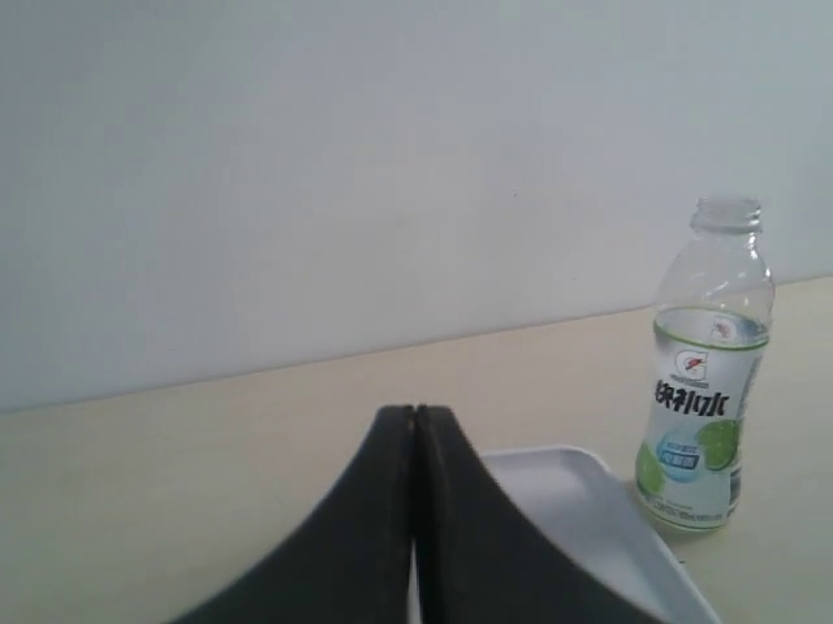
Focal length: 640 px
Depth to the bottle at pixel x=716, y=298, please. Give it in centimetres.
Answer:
Approximately 40 cm.
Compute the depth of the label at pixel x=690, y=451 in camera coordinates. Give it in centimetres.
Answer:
43 cm.
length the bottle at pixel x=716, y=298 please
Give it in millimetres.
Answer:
225 mm, roughly.
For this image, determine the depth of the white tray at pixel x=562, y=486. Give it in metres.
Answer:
Around 0.49 m.
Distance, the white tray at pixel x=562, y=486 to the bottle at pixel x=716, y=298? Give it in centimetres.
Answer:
Roughly 19 cm.
